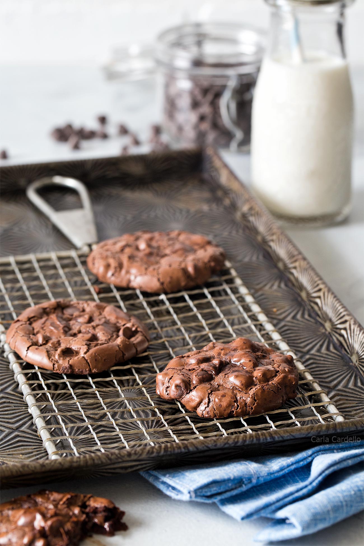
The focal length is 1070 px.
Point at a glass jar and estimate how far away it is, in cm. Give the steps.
Location: (209, 82)
Opposite edges: (206, 144), (212, 23)
Size in the image = √((212 − 206)² + (144 − 23)²) = 121 px
Real size ≈ 10.6 cm
Distance from the camera = focal length × real size / size in the image = 1070 × 10.6 / 121 = 93.7 cm
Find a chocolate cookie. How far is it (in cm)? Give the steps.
Location: (230, 379)
Opposite edges: (157, 382), (298, 377)
Size in the image = √((298 − 157)² + (382 − 377)²) = 141 px
Real size ≈ 8.3 cm
Distance from the camera = focal length × real size / size in the image = 1070 × 8.3 / 141 = 63.0 cm
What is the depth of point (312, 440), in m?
0.61
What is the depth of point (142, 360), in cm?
66.9
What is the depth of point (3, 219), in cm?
82.3
